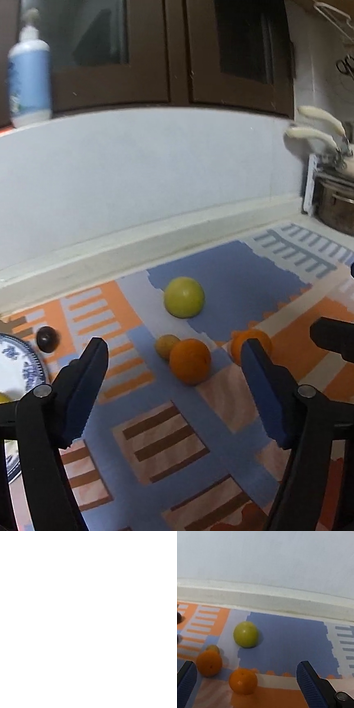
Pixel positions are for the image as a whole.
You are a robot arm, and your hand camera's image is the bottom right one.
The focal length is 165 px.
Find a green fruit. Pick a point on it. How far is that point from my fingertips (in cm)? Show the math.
Where the fingertips would meet: at (248, 662), depth ≈ 12.9 cm
Green fruit: at (246, 634), depth ≈ 29.0 cm
Ahead = object depth - fingertip depth = 29.0 - 12.9 = 16.1 cm
Right of the fingertips ≈ -0.3 cm
Down from the fingertips ≈ -0.7 cm
Distance = sqrt(ahead^2 + right^2 + down^2) = sqrt(16.1^2 + (-0.3)^2 + (-0.7)^2) = 16.1 cm
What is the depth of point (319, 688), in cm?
8.1
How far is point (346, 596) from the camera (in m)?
0.39
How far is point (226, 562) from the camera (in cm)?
39.0
